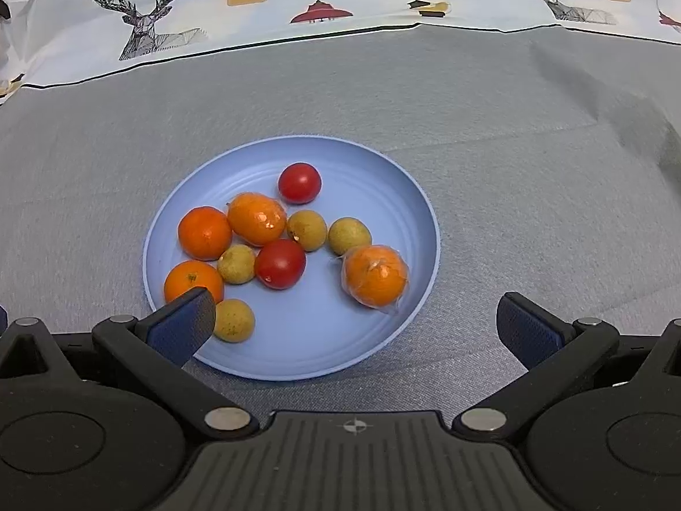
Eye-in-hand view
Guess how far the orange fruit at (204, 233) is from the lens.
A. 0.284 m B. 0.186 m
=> A. 0.284 m
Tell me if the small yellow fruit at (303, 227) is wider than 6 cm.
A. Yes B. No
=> B. No
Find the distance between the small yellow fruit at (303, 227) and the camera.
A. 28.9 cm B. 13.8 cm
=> A. 28.9 cm
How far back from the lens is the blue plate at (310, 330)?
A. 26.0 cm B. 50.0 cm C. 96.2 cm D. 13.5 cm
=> A. 26.0 cm
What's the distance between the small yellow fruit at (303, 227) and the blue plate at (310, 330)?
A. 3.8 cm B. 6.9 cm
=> B. 6.9 cm
